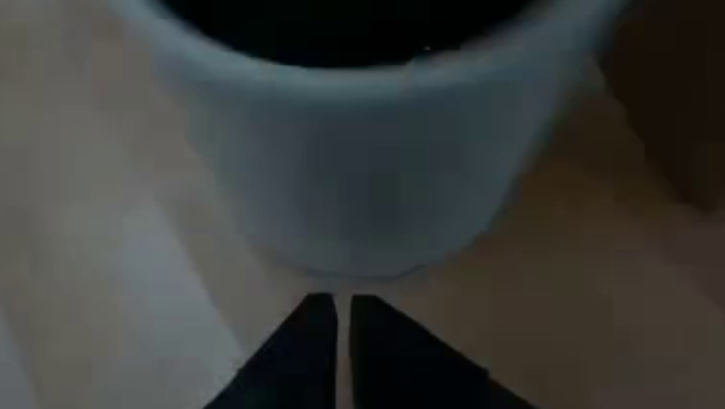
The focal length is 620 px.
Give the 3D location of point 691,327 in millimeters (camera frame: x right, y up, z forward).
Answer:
(68, -26, 141)

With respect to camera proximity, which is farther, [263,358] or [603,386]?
[603,386]

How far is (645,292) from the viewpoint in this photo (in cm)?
14.3

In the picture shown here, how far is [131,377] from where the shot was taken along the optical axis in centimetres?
12.9

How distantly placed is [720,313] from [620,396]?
29 mm

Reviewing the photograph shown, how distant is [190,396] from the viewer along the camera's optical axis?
129mm

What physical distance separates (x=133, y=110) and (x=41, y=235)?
1.55 inches

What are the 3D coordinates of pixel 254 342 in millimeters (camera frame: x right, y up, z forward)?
(-24, -30, 134)

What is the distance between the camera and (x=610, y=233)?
0.148 m

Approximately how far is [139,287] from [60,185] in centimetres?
3.5

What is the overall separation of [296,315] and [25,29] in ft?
0.425

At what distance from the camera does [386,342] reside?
0.083 meters

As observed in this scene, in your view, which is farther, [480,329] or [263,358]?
[480,329]

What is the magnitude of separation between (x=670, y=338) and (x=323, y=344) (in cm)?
9.0

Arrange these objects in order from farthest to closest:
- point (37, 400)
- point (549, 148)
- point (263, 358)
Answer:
1. point (549, 148)
2. point (37, 400)
3. point (263, 358)

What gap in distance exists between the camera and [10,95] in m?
0.156

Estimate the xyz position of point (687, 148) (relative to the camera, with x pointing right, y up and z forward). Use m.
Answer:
(0.069, 0.012, 0.145)

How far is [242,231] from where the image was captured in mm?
143

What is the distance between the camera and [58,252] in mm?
139

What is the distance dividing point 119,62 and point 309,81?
108 millimetres

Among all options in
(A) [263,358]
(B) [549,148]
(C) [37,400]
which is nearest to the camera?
(A) [263,358]

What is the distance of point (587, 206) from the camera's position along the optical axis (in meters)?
0.151
